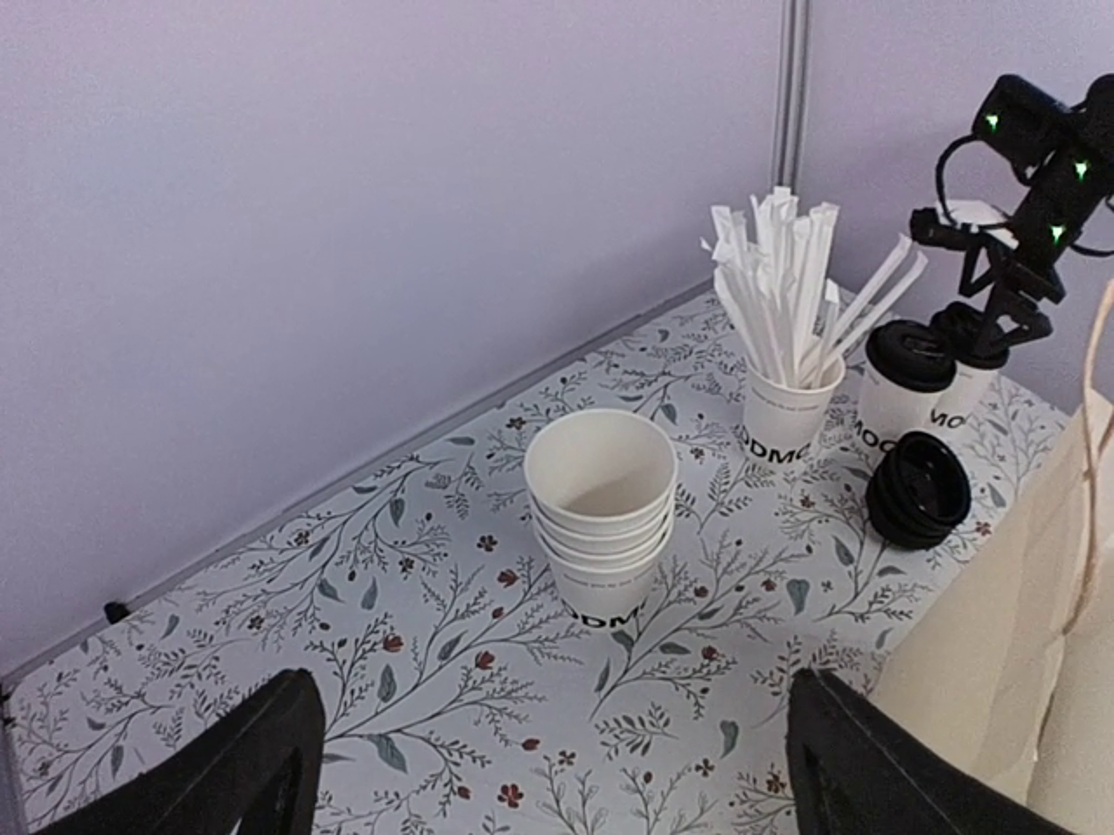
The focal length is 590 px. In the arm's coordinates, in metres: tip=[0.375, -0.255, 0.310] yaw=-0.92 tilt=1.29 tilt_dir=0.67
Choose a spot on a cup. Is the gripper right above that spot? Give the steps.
Cup: pixel (784, 418)
Where the gripper would land: below the image
Offset right in the image: about 0.177 m
Offset up in the image: about 0.310 m
Image right, in the arm's axes = (cos(yaw), sin(yaw)) = (cos(-0.92), sin(-0.92)) = (0.606, -0.796)
Image up, in the arm's axes = (-sin(yaw), cos(yaw)) = (0.796, 0.606)
Move = offset right * image right + offset up * image up = 0.177 * (0.606, -0.796) + 0.310 * (0.796, 0.606) = (0.354, 0.047) m
Goal = tip + move = (0.375, -0.255) + (0.354, 0.047) = (0.729, -0.208) m
Distance to move = sqrt(0.354^2 + 0.047^2) = 0.357 m
Lined up (within 0.02 m)? 0.357 >= 0.02, so no
